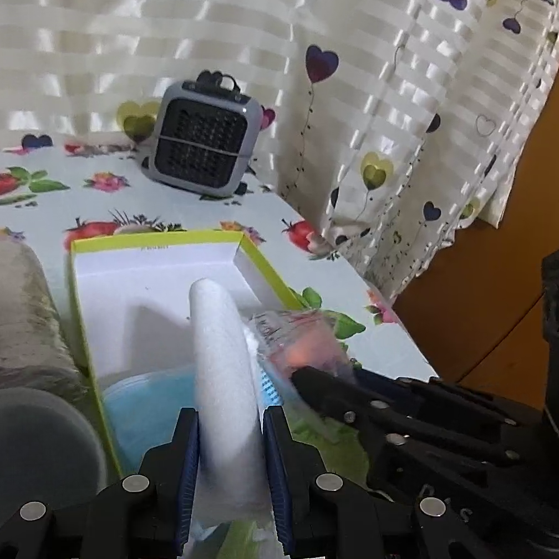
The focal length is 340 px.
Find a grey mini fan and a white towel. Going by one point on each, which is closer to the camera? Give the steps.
Grey mini fan: at (206, 131), depth ~ 33.6 cm
White towel: at (230, 489), depth ~ 10.1 cm
Compare the depths: 10.1 < 33.6
Answer: white towel
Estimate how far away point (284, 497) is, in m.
0.076
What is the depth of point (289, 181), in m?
0.568
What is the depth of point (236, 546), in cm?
13.2
